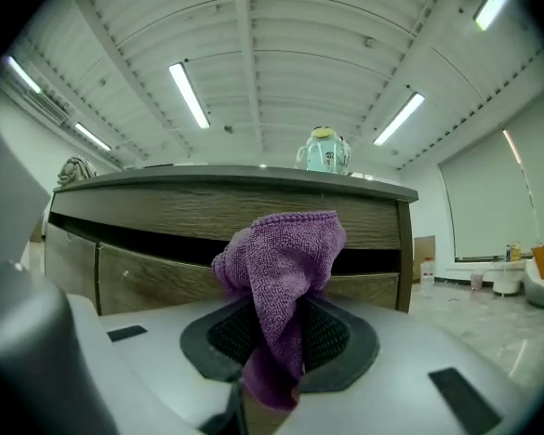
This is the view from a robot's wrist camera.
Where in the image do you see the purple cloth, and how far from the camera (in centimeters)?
(285, 251), 8 centimeters
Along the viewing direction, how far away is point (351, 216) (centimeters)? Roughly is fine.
I'd estimate 12 centimeters.
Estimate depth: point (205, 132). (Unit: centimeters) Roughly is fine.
264 centimeters, roughly.
